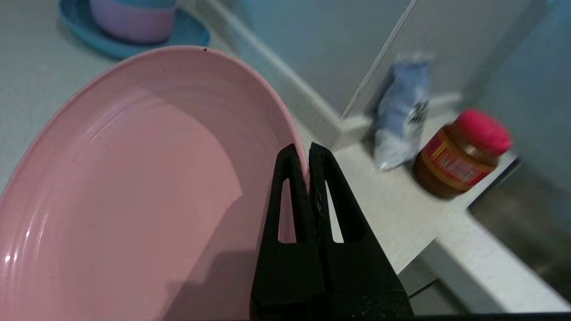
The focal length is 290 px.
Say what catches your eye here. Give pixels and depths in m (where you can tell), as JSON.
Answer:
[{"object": "salmon-pink plate", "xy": [131, 188], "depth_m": 0.189}, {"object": "blue-white packet", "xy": [402, 116]}, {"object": "red-lidded jar", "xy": [461, 154]}]

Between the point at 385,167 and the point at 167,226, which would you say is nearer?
the point at 167,226

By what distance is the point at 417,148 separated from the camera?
41.2 cm

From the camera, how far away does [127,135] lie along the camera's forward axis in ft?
0.637

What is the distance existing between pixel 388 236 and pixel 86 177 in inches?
11.10

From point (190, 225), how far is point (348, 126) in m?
0.264

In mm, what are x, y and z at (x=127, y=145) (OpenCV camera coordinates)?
(-104, -10, 194)

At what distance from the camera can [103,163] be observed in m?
0.195

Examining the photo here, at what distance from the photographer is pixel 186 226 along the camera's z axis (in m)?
0.174

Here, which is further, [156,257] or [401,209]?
[401,209]

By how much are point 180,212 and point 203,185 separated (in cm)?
2.2

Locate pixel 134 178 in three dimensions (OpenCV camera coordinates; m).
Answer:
(-0.098, 0.012, 0.189)

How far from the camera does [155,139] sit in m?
0.189

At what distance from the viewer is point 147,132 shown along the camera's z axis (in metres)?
0.191

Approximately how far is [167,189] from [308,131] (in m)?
0.264

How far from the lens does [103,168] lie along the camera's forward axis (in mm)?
195

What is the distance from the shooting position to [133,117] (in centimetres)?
19.4

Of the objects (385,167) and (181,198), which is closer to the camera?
(181,198)
